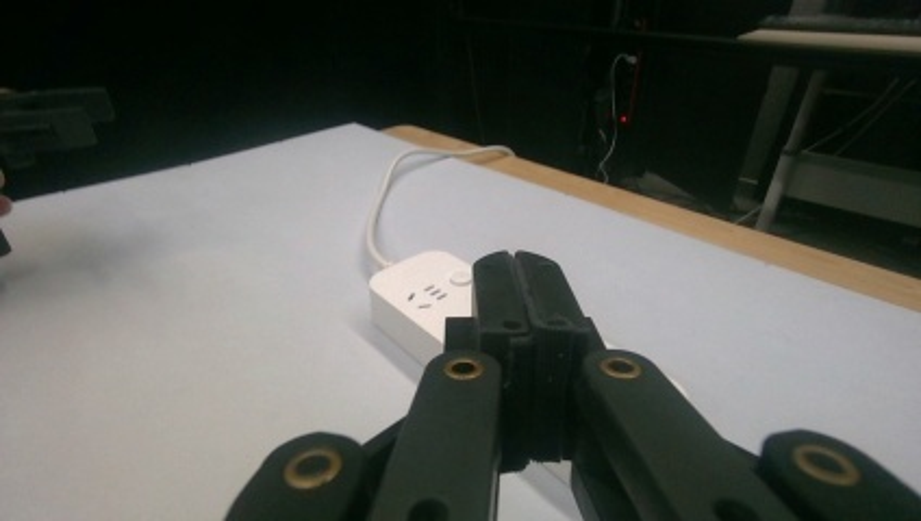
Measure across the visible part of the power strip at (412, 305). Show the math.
Actual size ≈ 7.3 cm
Endpoints: (387, 333), (456, 259)
Size in the image = √((456 - 387)² + (333 - 259)²) = 101 px
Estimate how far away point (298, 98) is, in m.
1.058
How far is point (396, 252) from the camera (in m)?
0.412
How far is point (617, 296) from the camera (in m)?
0.358
